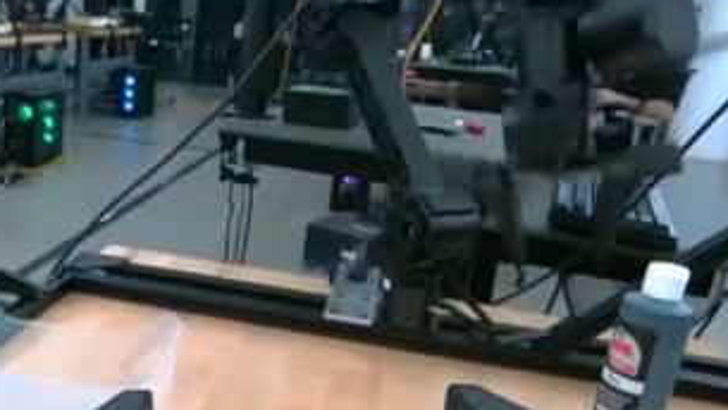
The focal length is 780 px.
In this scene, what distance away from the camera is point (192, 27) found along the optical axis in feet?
19.664

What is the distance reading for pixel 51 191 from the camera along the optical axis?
4434 mm

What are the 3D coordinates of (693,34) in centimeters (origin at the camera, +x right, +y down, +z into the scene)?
(23.3, -12.1, 62.4)

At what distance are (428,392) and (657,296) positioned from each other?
0.690ft

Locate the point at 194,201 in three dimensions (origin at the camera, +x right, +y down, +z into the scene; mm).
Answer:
(-1033, -22, 4628)

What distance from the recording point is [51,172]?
4.868m

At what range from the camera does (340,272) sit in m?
0.933

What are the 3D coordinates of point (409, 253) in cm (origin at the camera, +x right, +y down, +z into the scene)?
(4.3, 5.1, 80.6)

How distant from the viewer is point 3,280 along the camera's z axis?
735mm

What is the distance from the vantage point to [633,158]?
650mm

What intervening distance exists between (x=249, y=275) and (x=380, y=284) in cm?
16.2

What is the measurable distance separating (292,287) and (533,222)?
0.402 metres

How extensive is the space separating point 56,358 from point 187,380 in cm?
12.2

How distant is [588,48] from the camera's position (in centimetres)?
64.1

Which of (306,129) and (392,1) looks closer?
(392,1)

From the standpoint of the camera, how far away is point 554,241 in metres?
1.105

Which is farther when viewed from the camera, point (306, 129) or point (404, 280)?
point (306, 129)

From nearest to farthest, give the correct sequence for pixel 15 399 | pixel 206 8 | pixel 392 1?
1. pixel 15 399
2. pixel 392 1
3. pixel 206 8

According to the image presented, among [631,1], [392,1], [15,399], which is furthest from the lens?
[392,1]

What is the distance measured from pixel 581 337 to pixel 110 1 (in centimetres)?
574.8

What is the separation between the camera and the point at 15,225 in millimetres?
3735

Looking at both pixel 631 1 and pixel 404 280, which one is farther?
pixel 404 280

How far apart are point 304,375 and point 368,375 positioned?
6.3 cm
